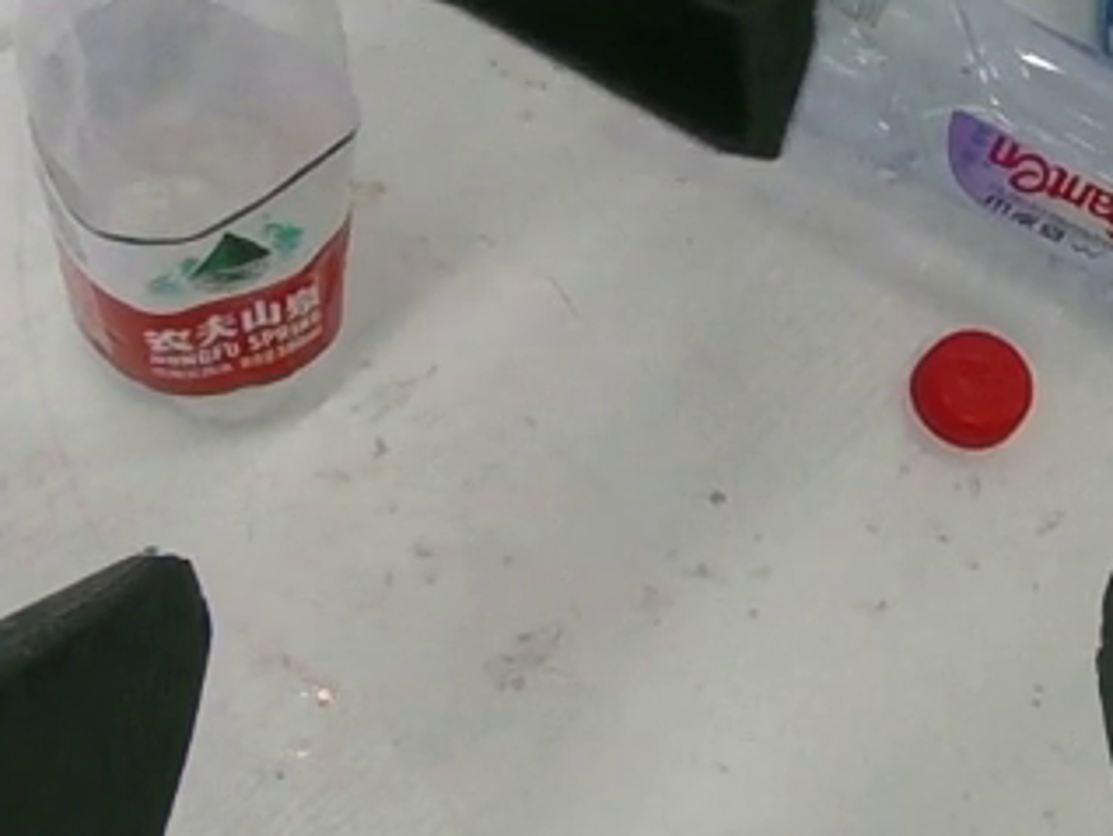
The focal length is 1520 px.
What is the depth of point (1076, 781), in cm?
38.2
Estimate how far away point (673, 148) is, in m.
0.433
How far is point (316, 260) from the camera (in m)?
0.327
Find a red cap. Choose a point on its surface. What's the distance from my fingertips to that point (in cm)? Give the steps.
Where the fingertips would meet: pixel (646, 593), depth ≈ 14.9 cm
Red cap: pixel (971, 376), depth ≈ 41.4 cm
Ahead = object depth − fingertip depth = 41.4 − 14.9 = 26.5 cm
Right of the fingertips ≈ 7.9 cm
Down from the fingertips ≈ -2.9 cm
Total distance = √(ahead² + right² + down²) = √(26.5² + 7.9² + (-2.9)²) = 27.8 cm
